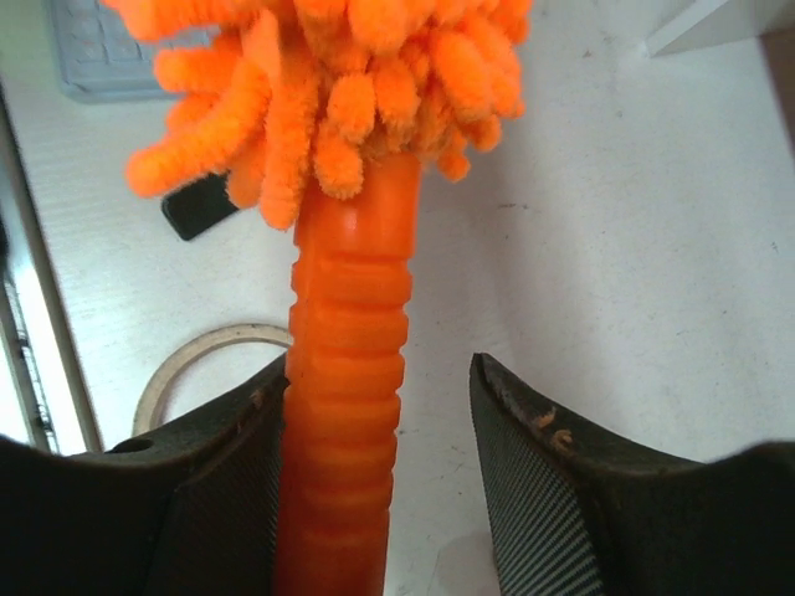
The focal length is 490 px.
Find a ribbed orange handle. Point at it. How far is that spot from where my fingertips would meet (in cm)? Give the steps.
Where the fingertips would meet: at (390, 360), depth ≈ 14.9 cm
Ribbed orange handle: at (352, 278), depth ≈ 9.8 cm
Ahead = object depth − fingertip depth = 9.8 − 14.9 = -5.1 cm
Right of the fingertips ≈ -0.7 cm
Down from the fingertips ≈ -2.2 cm
Distance = √(ahead² + right² + down²) = √((-5.1)² + (-0.7)² + (-2.2)²) = 5.6 cm
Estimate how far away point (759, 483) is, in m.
0.037
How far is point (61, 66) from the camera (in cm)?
19.7
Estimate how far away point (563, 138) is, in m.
0.276
